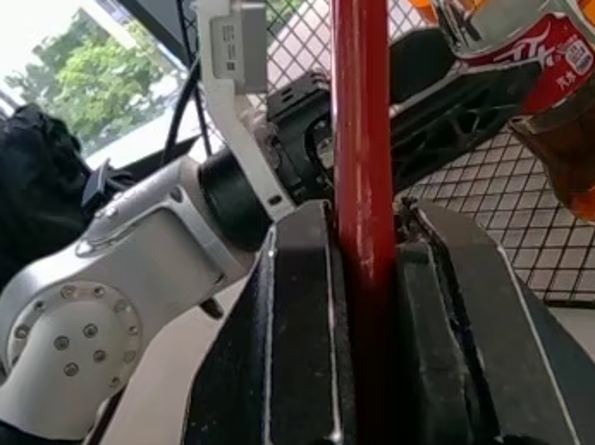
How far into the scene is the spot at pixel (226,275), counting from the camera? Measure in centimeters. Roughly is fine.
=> 28 cm
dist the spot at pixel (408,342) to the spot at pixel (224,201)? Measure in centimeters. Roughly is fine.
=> 20 cm
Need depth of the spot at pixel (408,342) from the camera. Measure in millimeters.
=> 70 mm
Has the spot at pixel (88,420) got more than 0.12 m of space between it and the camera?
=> yep
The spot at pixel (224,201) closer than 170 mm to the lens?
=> nope
